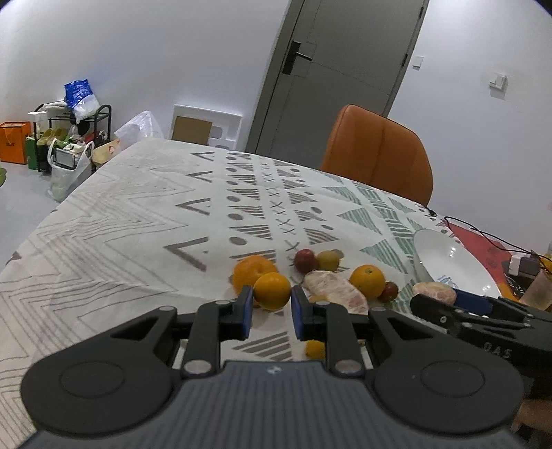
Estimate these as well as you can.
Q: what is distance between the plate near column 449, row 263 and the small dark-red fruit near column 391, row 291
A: about 208 mm
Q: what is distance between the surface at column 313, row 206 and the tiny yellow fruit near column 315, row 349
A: about 245 mm
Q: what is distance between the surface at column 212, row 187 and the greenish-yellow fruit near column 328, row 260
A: about 194 mm
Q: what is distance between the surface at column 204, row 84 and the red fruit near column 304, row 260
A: about 1546 mm
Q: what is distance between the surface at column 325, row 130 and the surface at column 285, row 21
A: about 800 mm
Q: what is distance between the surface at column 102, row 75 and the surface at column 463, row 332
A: about 2016 mm
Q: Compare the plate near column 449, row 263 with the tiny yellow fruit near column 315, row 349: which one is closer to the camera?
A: the tiny yellow fruit
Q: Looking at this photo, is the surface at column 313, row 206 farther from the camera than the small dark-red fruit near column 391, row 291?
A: yes
